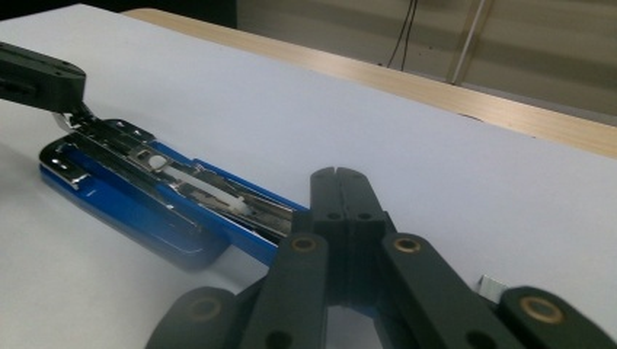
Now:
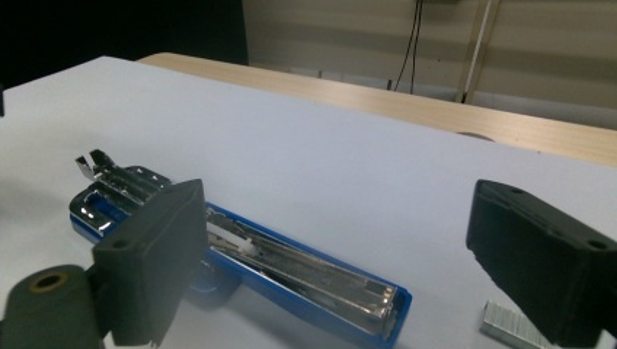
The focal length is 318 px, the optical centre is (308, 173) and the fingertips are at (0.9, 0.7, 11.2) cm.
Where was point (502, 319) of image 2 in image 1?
[497, 293]
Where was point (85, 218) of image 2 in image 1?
[57, 169]
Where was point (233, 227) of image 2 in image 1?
[224, 185]
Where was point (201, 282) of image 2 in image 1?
[186, 243]
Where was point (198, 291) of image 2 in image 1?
[183, 252]
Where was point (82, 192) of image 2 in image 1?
[54, 142]
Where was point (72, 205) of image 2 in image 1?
[42, 155]
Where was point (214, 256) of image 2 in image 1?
[202, 213]
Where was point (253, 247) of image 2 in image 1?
[246, 206]
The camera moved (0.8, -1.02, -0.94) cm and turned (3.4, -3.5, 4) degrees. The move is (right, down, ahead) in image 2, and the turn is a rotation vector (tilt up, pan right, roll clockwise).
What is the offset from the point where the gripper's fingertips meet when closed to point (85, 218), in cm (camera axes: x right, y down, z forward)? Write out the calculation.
Same point in image 1: (57, 169)
Lens distortion: small, but the parallax is too slight for a reliable depth
Depth by eye ≈ 19.1 cm
Right of the camera ≈ -13.6 cm
Down from the camera ≈ 2.7 cm
From the fingertips = (right, down, depth) - fingertips = (-13.6, 2.7, 19.1) - (0.9, 0.7, 11.2) = (-14.5, 2.0, 7.9) cm
Is that point where the fingertips would close? no
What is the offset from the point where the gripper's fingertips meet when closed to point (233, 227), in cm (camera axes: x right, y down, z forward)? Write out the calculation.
Same point in image 1: (224, 185)
Lens distortion: small
Corrected for the turn = (224, 185) rotated by (-3.4, 3.5, -4) degrees = (246, 209)
Disparity in y = 209 - 227 = -18 px
Pixels from centre = 209 - 173 = 36 px
Depth = (focal length · move down - pixels from centre · move ahead) / disparity = (318 · (-1.02) - 36 · (-0.94)) / (-18) = (-324.36 - (-33.84)) / (-18) = -290.52 / (-18) = 16.1 cm
Right of the camera = (x - centre x) · depth / focal length = (233 - 308) · 16.1 / 318 = -3.8 cm
Down from the camera = (y - centre y) · depth / focal length = (227 - 173) · 16.1 / 318 = 2.7 cm
From the fingertips = (right, down, depth) - fingertips = (-3.8, 2.7, 16.1) - (0.9, 0.7, 11.2) = (-4.7, 2.0, 4.9) cm
Is that point where the fingertips would close? no
